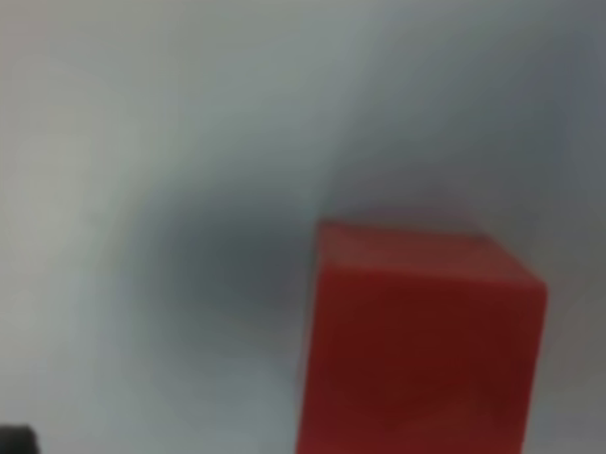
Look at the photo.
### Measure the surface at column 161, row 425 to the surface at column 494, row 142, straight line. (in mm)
89 millimeters

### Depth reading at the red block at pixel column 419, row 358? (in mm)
127 millimeters

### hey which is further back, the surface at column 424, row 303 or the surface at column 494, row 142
the surface at column 494, row 142

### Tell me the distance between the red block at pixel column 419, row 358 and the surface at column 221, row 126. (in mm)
61 millimeters

